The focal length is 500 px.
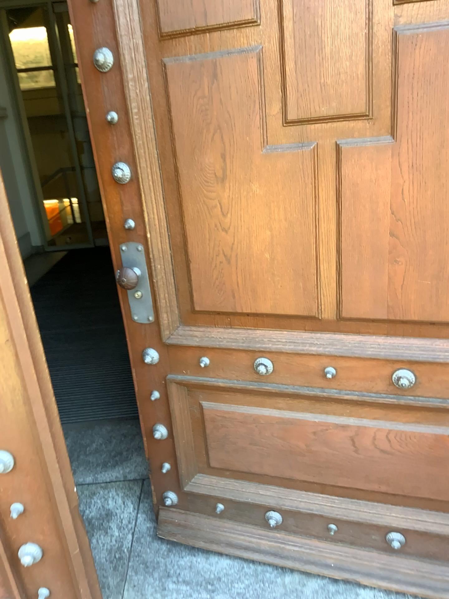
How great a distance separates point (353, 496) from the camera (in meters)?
1.62

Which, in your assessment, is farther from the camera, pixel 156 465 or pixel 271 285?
pixel 156 465

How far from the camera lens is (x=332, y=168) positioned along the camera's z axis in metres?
1.29

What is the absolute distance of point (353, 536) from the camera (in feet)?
5.43

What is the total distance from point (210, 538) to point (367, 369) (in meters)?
0.89

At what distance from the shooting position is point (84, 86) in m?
1.42

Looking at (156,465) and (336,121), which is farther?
(156,465)

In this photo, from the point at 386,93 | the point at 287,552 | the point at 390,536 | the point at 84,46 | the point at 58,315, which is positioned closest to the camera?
the point at 386,93

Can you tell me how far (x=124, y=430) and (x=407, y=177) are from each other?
1986 millimetres

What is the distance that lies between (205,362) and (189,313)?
173 millimetres

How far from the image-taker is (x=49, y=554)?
4.28ft

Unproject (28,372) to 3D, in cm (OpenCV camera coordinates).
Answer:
(-44, 18, 112)

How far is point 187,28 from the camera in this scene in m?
1.29

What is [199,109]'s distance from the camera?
135cm

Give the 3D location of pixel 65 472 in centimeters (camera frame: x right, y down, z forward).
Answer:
(-39, 44, 124)

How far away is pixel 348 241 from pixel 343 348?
0.32m

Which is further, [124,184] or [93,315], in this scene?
[93,315]

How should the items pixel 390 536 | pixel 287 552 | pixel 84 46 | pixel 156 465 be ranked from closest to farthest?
pixel 84 46 < pixel 390 536 < pixel 287 552 < pixel 156 465

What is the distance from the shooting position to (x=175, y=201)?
148cm

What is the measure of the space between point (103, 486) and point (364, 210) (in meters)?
1.68

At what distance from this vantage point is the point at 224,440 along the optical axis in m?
1.72

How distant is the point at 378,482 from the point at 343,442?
17cm

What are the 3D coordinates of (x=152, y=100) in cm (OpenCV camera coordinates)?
(-20, -53, 139)
